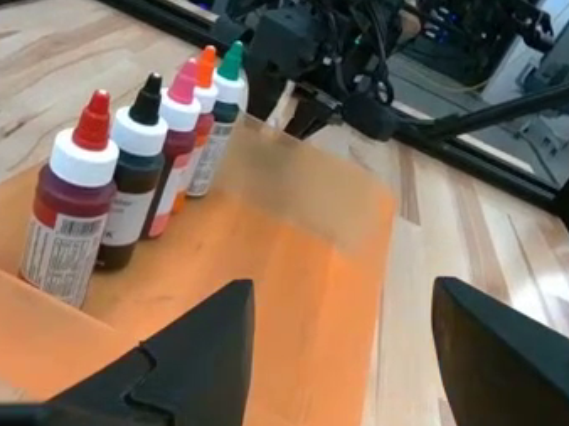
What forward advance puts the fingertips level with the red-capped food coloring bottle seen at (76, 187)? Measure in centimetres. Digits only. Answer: 13.2
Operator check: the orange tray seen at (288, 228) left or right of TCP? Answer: left
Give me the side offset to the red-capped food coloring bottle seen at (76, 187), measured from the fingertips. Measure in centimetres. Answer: left: 10.8
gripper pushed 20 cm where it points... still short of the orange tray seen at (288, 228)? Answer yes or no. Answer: Yes.
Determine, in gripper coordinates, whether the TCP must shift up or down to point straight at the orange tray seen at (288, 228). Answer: down
